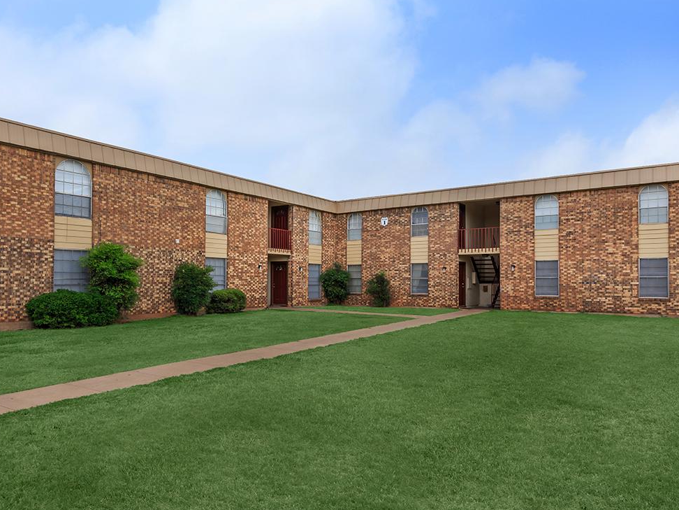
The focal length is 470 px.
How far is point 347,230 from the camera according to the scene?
1065 inches

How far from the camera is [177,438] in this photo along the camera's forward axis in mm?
4725

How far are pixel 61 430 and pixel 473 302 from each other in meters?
23.1

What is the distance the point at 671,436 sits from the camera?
5.00 m

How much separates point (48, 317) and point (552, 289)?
64.1ft

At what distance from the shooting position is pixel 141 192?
16995 mm

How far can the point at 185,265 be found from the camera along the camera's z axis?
59.2ft

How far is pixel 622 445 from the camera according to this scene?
15.5 ft

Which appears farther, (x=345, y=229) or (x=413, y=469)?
(x=345, y=229)

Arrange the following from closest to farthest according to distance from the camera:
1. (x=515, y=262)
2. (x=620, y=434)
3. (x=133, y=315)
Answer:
(x=620, y=434)
(x=133, y=315)
(x=515, y=262)

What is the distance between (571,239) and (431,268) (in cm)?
668

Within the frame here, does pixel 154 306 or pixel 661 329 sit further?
pixel 154 306

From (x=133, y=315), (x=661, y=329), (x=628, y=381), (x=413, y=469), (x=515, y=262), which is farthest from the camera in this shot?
(x=515, y=262)

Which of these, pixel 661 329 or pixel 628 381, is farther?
pixel 661 329

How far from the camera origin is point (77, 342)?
1107cm

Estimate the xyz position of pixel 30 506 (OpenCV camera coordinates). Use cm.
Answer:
(-225, 183, 338)

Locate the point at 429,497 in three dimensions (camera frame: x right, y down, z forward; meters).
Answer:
(0.69, 1.86, 3.63)

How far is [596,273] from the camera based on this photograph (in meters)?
20.1

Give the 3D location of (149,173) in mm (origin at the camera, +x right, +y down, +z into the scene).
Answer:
(-7089, -3016, 17242)

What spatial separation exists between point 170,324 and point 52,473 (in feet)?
38.1

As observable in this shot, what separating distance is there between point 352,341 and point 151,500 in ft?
26.4

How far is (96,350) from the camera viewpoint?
1001cm

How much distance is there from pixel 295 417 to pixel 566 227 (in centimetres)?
1887
